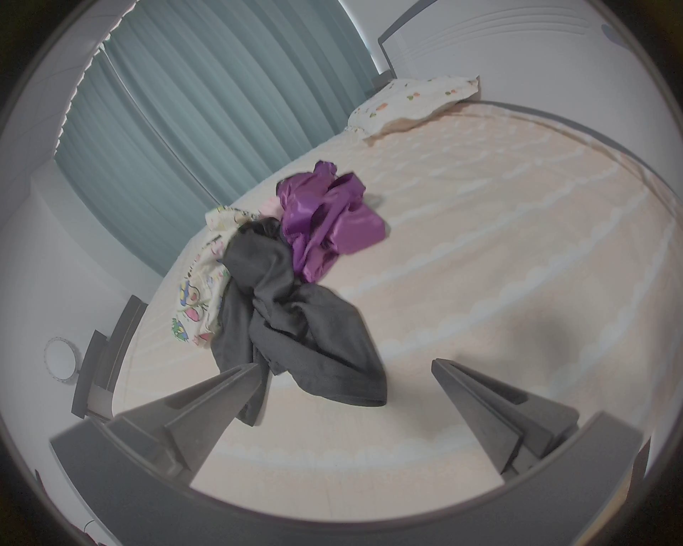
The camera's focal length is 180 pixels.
The z-distance from the camera to point x=255, y=333 is 18.8 centimeters.
When point x=226, y=215 and point x=238, y=360 are compared by camera distance, the farther is point x=226, y=215.
Ranking point x=190, y=179 and point x=430, y=148 by depth, the farther comes out as point x=190, y=179.
The distance separating point x=190, y=179 and point x=430, y=148 is roughly 189.2 centimeters.
Of the two, point x=231, y=167 and point x=340, y=105, the farther is point x=231, y=167.
The estimated distance from point x=238, y=360 to point x=231, y=167 is 167.7 centimeters.
Between point x=340, y=105 and point x=226, y=215, the distance is 147.1 centimeters.
